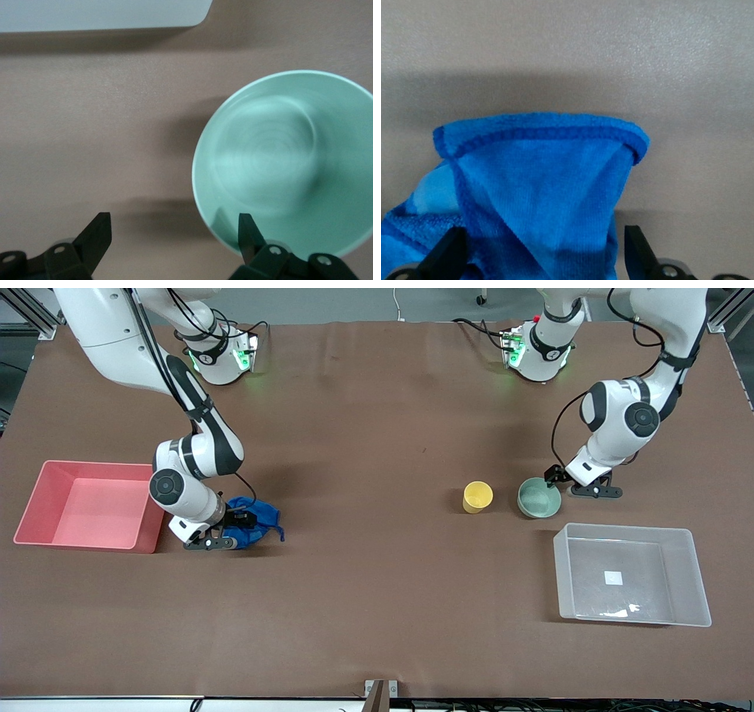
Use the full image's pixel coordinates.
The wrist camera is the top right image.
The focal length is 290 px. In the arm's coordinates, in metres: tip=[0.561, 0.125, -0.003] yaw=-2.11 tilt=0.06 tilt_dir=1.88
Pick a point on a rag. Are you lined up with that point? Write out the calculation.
Rag: pixel (540, 180)
Where the gripper would land: (544, 234)
Error right in the picture ≈ 0.001 m
Error up in the picture ≈ 0.043 m
Picture right, in the arm's axes = (cos(yaw), sin(yaw)) = (cos(-2.11), sin(-2.11)) = (-0.513, -0.858)
Picture up, in the arm's axes = (-sin(yaw), cos(yaw)) = (0.858, -0.513)
Move = error right · picture right + error up · picture up = 0.001 · (-0.513, -0.858) + 0.043 · (0.858, -0.513) = (0.036, -0.023) m
Target = tip + move = (0.561, 0.125) + (0.036, -0.023) = (0.597, 0.102) m
Distance to move = √(0.036² + (-0.023)²) = 0.043 m
Lined up (within 0.02 m)? 0.043 ≥ 0.02, so no
